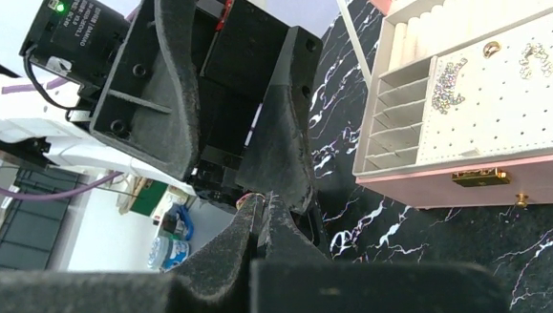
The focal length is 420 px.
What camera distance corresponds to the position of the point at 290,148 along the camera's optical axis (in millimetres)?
202

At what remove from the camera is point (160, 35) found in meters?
0.188

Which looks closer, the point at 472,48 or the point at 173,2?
the point at 173,2

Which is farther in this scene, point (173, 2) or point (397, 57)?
point (397, 57)

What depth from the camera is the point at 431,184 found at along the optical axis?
308 millimetres

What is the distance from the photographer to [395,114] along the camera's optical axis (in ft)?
1.159

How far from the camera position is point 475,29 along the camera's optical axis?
31.3 centimetres

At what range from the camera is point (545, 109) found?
23.1 centimetres

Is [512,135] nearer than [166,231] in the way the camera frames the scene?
Yes

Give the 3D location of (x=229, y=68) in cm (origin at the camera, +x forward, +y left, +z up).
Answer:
(23.3, 2.6, 5.0)

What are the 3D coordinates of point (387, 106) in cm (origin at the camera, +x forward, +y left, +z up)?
(37.3, -10.1, 4.5)

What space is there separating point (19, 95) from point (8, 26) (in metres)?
0.372

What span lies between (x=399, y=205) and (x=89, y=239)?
2.619 m

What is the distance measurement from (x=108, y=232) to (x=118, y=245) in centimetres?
11.8

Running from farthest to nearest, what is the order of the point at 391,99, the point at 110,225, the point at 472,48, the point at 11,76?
the point at 110,225 > the point at 11,76 > the point at 391,99 > the point at 472,48

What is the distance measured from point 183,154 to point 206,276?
3.69 inches

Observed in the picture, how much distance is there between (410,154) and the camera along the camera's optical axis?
1.043 feet

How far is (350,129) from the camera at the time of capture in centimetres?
53.6

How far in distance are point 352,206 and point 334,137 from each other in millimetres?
121

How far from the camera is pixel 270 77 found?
0.800 feet

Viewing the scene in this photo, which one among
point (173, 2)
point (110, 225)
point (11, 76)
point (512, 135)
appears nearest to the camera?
point (173, 2)

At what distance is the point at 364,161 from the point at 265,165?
0.162 meters

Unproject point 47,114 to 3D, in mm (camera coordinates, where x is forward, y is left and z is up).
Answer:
(396, 218, 40)
